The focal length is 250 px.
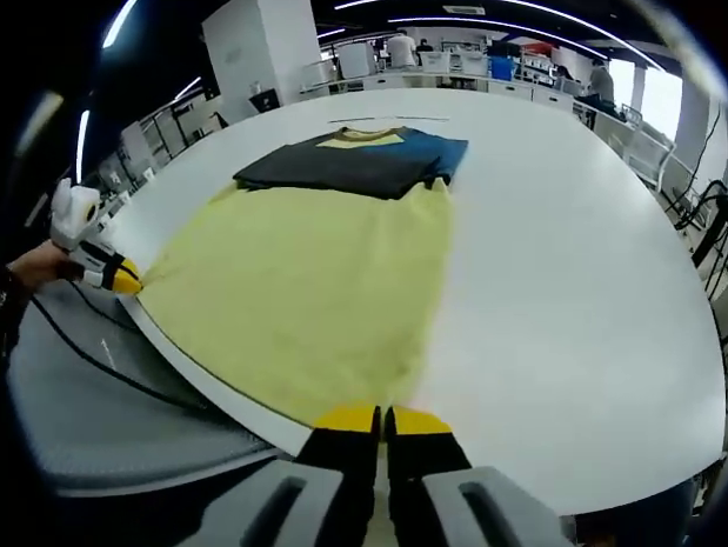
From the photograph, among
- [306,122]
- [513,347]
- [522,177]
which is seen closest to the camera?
[513,347]

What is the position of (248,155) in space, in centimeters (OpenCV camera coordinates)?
(-26.6, -27.2, 48.0)

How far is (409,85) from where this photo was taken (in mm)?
1910

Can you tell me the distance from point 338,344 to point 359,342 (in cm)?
1.3

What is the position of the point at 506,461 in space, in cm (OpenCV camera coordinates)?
(6.9, 9.2, 8.0)

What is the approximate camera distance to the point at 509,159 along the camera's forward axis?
0.906 feet

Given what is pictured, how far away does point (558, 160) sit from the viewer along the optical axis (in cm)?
27.3

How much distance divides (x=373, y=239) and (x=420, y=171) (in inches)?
4.67

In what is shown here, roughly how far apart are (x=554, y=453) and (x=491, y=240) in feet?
0.521

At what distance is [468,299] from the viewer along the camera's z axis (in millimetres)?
148

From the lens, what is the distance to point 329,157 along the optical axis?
1.077ft

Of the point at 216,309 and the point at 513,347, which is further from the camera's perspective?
the point at 216,309

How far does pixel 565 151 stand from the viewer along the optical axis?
30.2cm

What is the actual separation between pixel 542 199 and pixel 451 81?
4.947 m

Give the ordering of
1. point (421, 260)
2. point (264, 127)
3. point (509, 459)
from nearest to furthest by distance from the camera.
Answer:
1. point (509, 459)
2. point (421, 260)
3. point (264, 127)

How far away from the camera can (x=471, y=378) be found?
0.377 feet

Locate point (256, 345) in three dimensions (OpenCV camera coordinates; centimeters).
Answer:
(-7.2, 4.7, 15.1)

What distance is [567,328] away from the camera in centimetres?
11.7

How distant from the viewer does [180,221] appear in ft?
1.098

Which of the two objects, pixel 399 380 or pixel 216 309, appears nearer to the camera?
pixel 399 380

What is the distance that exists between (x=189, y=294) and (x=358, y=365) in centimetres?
18.9

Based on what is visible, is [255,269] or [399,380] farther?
[255,269]

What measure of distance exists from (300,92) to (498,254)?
120.08 inches
